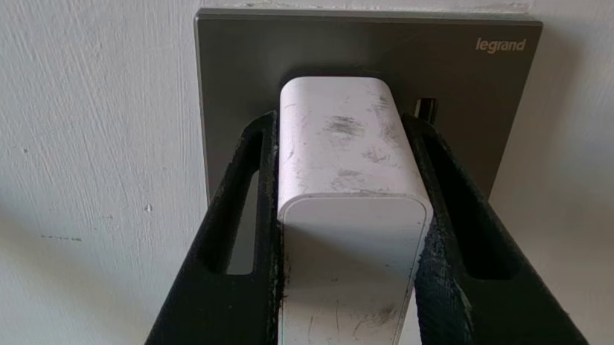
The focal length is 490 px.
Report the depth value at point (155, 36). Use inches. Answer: 4.8 in
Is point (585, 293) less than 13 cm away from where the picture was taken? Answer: no
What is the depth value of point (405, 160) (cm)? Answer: 9.7 cm
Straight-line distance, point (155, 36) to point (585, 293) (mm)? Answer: 177 mm
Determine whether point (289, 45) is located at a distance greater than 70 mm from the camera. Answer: yes
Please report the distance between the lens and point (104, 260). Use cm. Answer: 16.5 cm
